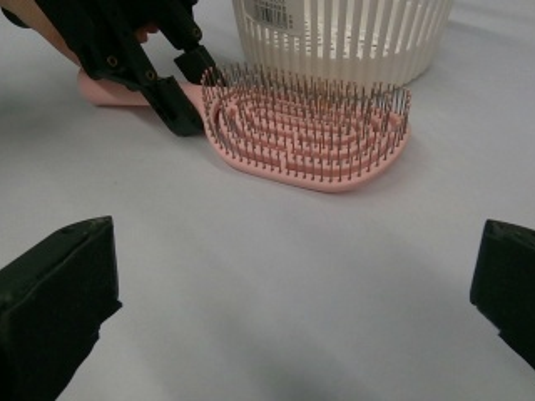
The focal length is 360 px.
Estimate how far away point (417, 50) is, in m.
0.224
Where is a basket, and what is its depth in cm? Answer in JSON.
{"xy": [365, 42], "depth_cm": 21.0}
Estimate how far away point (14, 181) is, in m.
0.233
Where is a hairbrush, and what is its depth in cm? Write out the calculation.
Position in the image: (310, 132)
Opposite edges: (203, 117), (406, 144)
Size in the image = sqrt((406 - 203)^2 + (144 - 117)^2) = 205 px
Actual size ≈ 11.5 cm
Depth = focal length * actual size / size in the image = 360 * 11.5 / 205 = 20.2 cm
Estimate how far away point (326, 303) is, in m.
0.157
